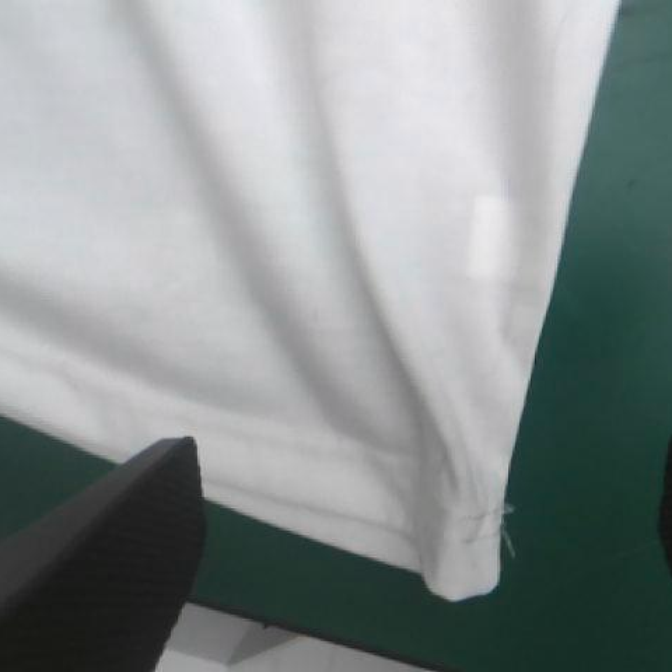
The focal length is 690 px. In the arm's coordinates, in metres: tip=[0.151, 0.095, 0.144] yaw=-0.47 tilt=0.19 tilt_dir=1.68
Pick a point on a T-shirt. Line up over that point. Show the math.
T-shirt: at (270, 224)
Where the gripper would land: (451, 373)
Gap right in the picture ~ -0.048 m
Gap up in the picture ~ 0.039 m
Picture right, in the arm's axes = (cos(yaw), sin(yaw)) = (cos(-0.47), sin(-0.47)) = (0.892, -0.453)
Picture up, in the arm's axes = (-sin(yaw), cos(yaw)) = (0.453, 0.892)
Move = gap right * picture right + gap up * picture up = -0.048 * (0.892, -0.453) + 0.039 * (0.453, 0.892) = (-0.025, 0.057) m
Target = tip + move = (0.151, 0.095) + (-0.025, 0.057) = (0.126, 0.152) m
Distance to move = sqrt((-0.025)**2 + 0.057**2) = 0.062 m
Lined up before the move (within 0.02 m)? 0.062 >= 0.02, so no
